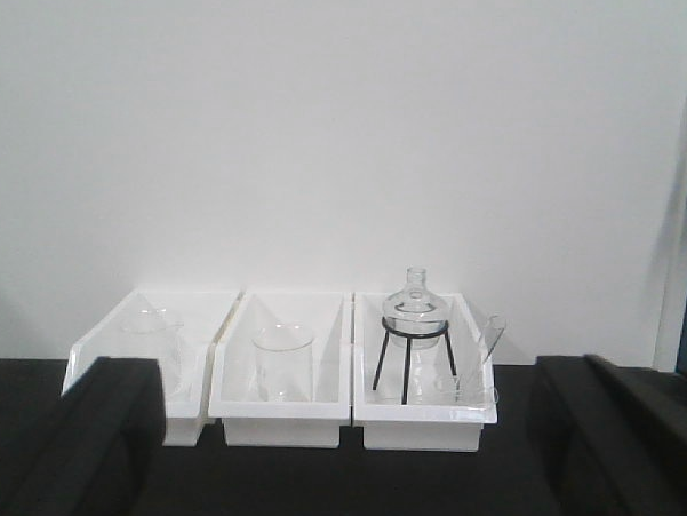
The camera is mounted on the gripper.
distance from the surface at x=17, y=412 to the surface at x=359, y=184 is roughly 51.9 centimeters
The depth of the surface at x=359, y=184 is 76.5 centimeters.
The camera is separated from the surface at x=18, y=351 by 85.3 centimeters.
The surface at x=204, y=247 and the surface at x=184, y=237 sit about 3.0 centimeters from each other.
The real-world distance between the surface at x=367, y=282 and the surface at x=668, y=240 is approximately 41.6 centimeters.
Judging by eye, the surface at x=668, y=240 is 77.9 centimeters from the camera.
The surface at x=17, y=412 sits 71.7 centimeters from the camera.
